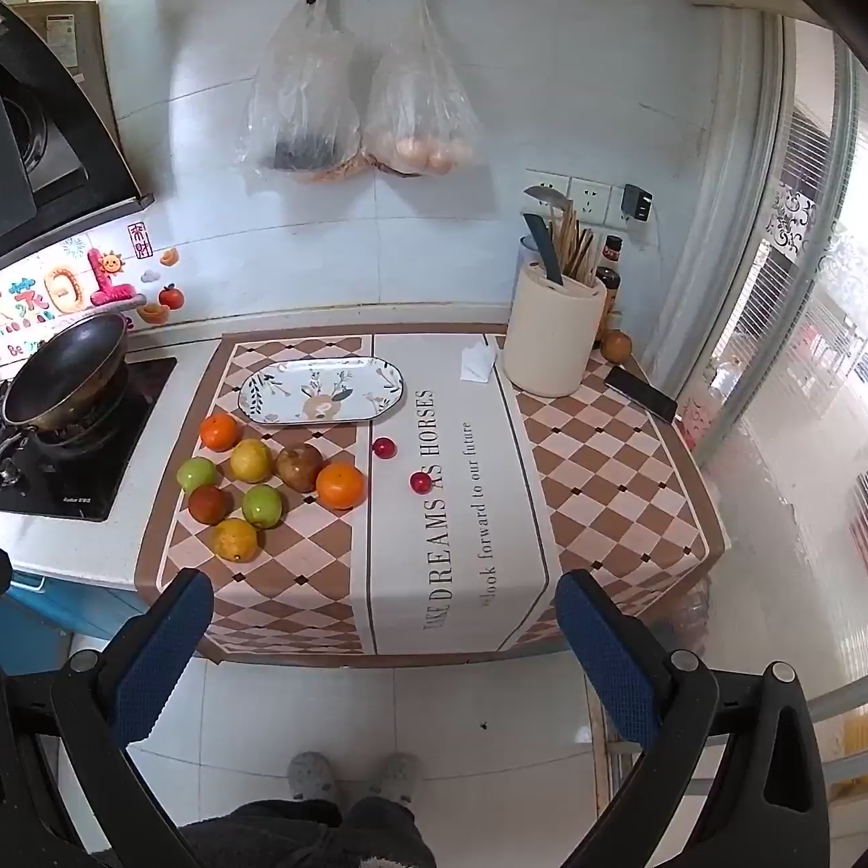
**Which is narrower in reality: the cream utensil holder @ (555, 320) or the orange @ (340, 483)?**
The orange.

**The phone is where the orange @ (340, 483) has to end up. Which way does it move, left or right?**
Right.

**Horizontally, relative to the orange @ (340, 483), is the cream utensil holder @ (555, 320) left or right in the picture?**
Right.

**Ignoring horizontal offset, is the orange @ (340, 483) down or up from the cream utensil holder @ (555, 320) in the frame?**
Down.

